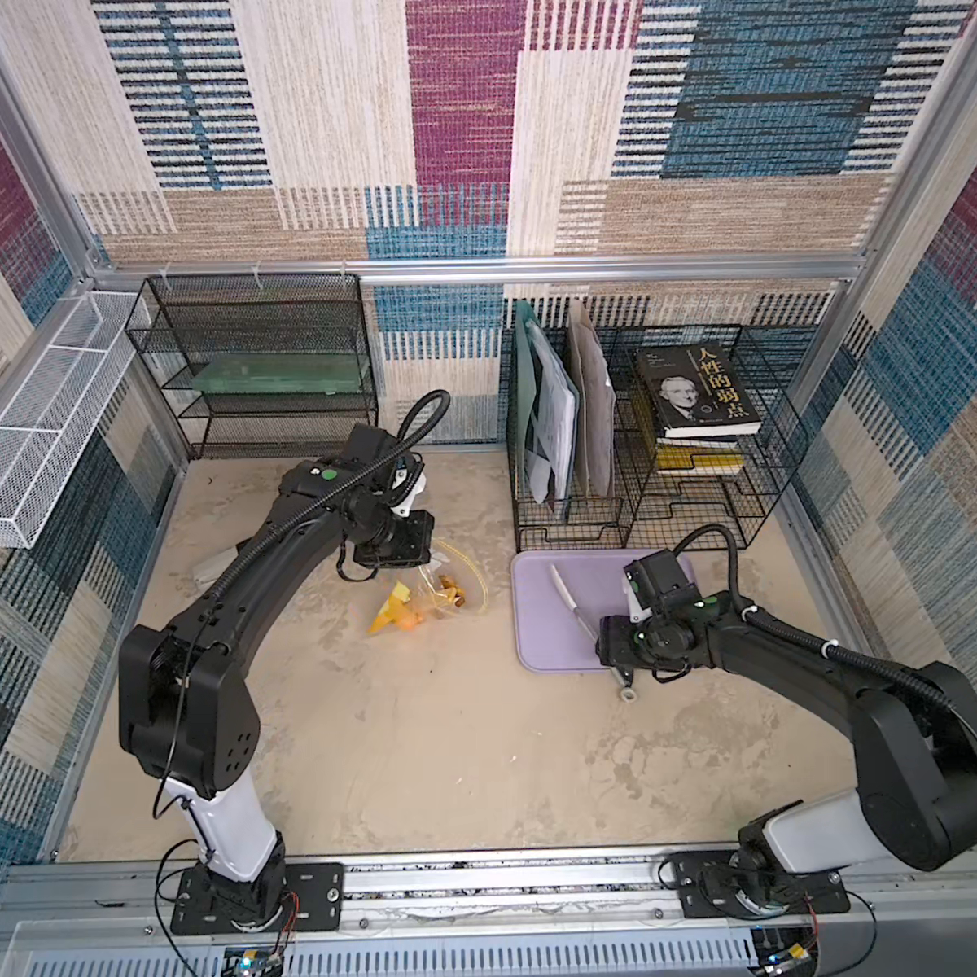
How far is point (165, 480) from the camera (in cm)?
121.8
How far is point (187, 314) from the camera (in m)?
1.04
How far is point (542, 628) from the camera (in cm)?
96.2
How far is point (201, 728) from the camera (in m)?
0.46
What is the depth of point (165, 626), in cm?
48.5
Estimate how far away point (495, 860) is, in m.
0.79
